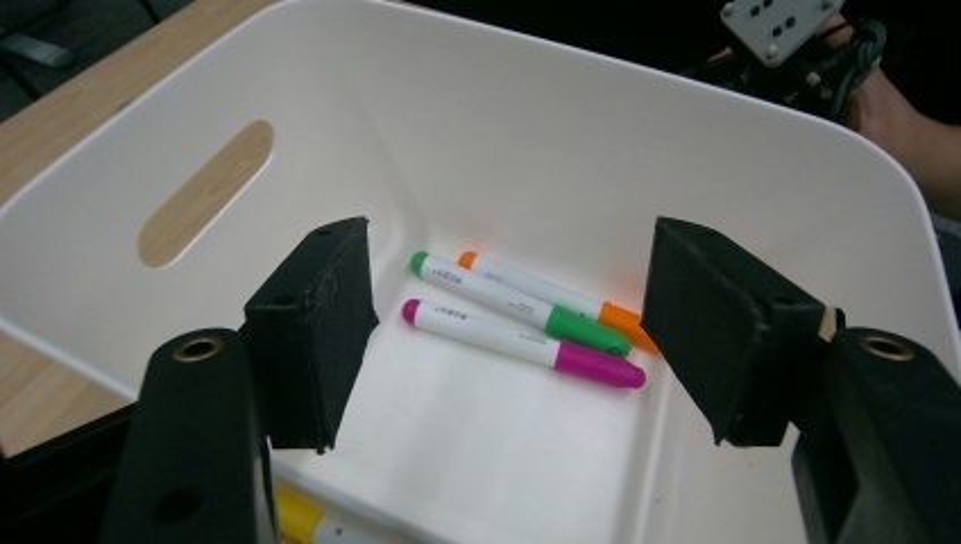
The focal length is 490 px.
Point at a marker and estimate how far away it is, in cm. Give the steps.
Pixel: (570, 357)
Edge pixels: (404, 311), (644, 379)
Size in the image = √((644 − 404)² + (379 − 311)²) = 249 px
Physical size ≈ 13.6 cm
Depth = focal length × physical size ÷ size in the image = 490 × 13.6 ÷ 249 = 26.8 cm
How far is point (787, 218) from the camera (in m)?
0.20
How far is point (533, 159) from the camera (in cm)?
24.2
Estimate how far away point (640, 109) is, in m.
0.20
